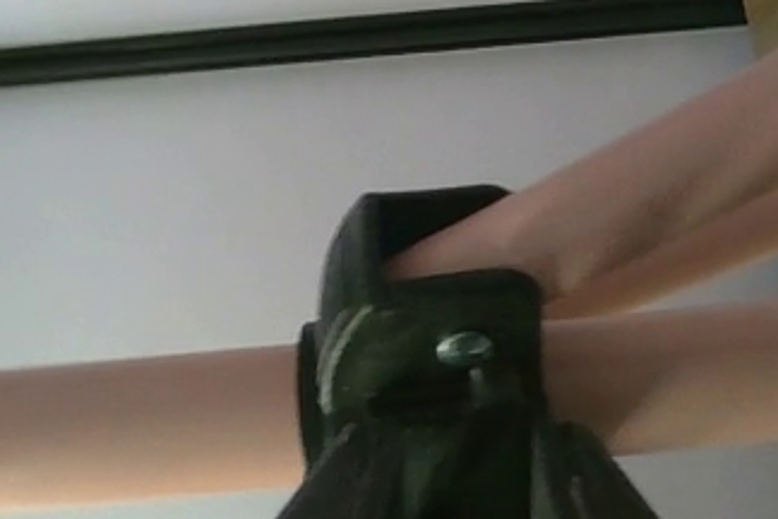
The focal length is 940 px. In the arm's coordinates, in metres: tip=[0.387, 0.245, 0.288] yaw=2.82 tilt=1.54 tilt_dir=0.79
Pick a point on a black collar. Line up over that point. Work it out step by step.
Black collar: at (409, 308)
Where the gripper would land: (467, 477)
Error right in the picture ≈ -0.018 m
Error up in the picture ≈ 0.001 m
Picture right, in the arm's axes = (cos(yaw), sin(yaw)) = (cos(2.82), sin(2.82)) = (-0.949, 0.316)
Picture up, in the arm's axes = (-sin(yaw), cos(yaw)) = (-0.316, -0.949)
Move = error right * picture right + error up * picture up = -0.018 * (-0.949, 0.316) + 0.001 * (-0.316, -0.949) = (0.017, -0.007) m
Goal = tip + move = (0.387, 0.245) + (0.017, -0.007) = (0.404, 0.238) m
Distance to move = sqrt(0.017^2 + (-0.007)^2) = 0.018 m
Lined up before moving (within 0.02 m)? 0.018 < 0.02, so yes
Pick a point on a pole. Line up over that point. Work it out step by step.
Pole: at (1, 440)
Where the gripper would land: (467, 477)
Error right in the picture ≈ -0.003 m
Error up in the picture ≈ -0.018 m, ignoring height (the point only appears above the landing spot because of the viewpoint)
Picture right, in the arm's axes = (cos(yaw), sin(yaw)) = (cos(2.82), sin(2.82)) = (-0.949, 0.316)
Picture up, in the arm's axes = (-sin(yaw), cos(yaw)) = (-0.316, -0.949)
Move = error right * picture right + error up * picture up = -0.003 * (-0.949, 0.316) + (-0.018) * (-0.316, -0.949) = (0.009, 0.016) m
Goal = tip + move = (0.387, 0.245) + (0.009, 0.016) = (0.396, 0.261) m
Distance to move = sqrt(0.009^2 + 0.016^2) = 0.018 m
Lined up before moving (within 0.02 m)? 0.018 < 0.02, so yes
